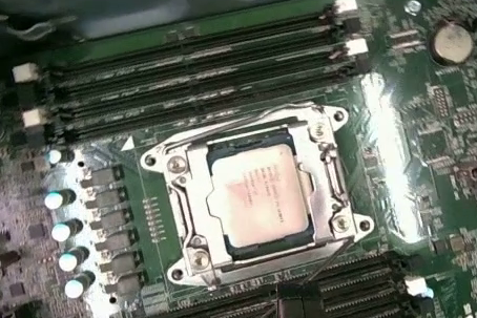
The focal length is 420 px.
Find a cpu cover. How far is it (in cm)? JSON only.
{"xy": [325, 174], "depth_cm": 20.1}
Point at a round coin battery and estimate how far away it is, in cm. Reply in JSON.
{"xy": [452, 40], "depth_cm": 21.1}
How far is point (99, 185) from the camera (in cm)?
19.4
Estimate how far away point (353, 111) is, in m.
0.210
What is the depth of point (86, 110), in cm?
19.5
